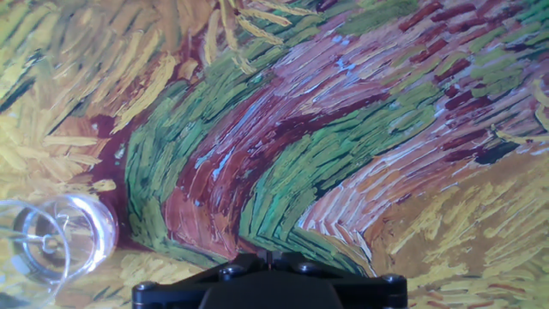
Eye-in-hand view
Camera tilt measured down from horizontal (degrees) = 87
